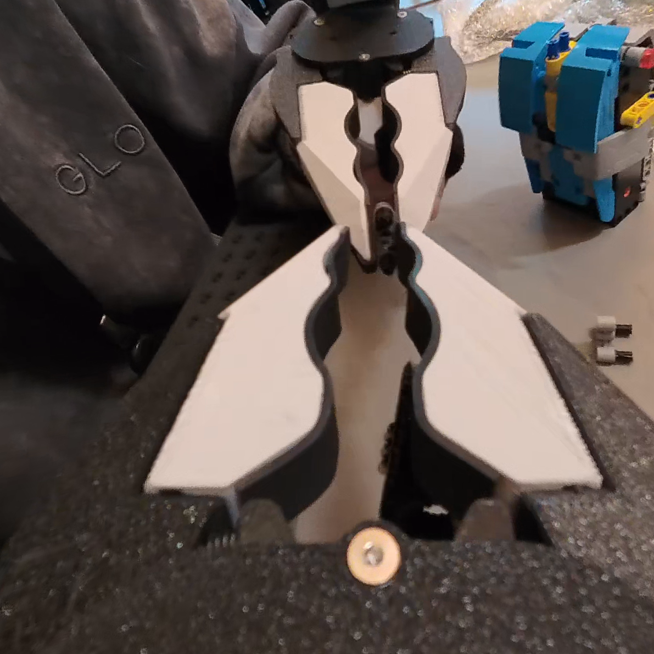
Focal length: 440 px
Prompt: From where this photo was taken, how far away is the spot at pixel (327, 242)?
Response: ~11.9 cm

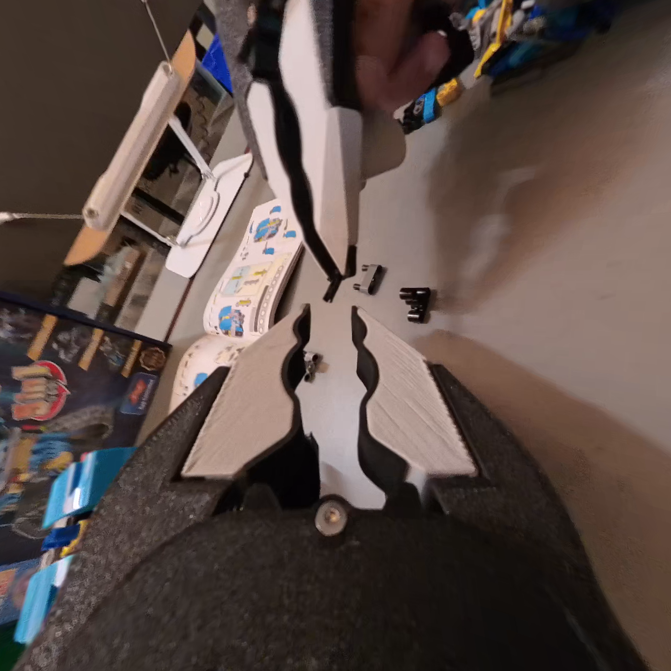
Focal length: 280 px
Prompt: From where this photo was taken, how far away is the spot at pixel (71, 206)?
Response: ~32.5 cm

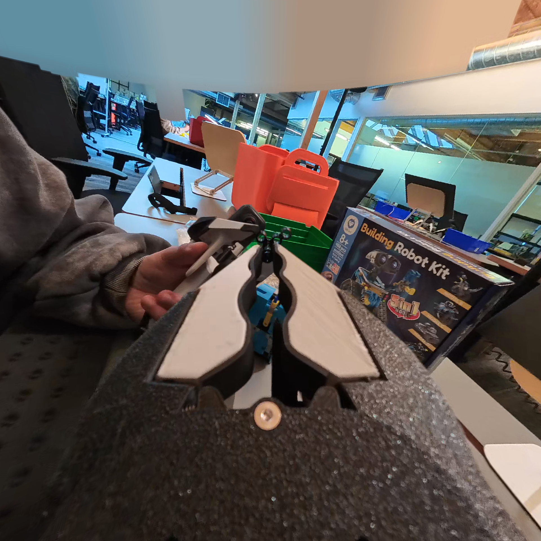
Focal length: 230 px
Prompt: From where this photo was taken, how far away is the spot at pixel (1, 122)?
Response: ~22.8 cm

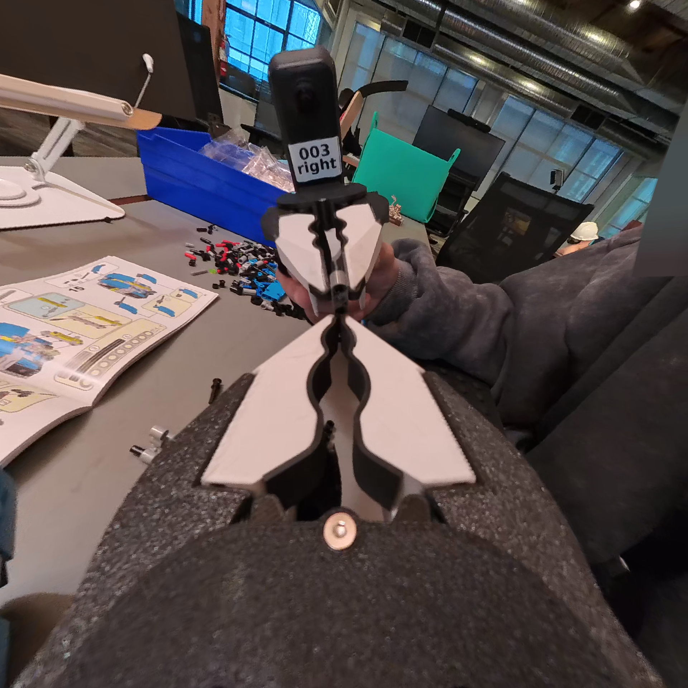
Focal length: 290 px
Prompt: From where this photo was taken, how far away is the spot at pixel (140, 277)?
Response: ~32.3 cm

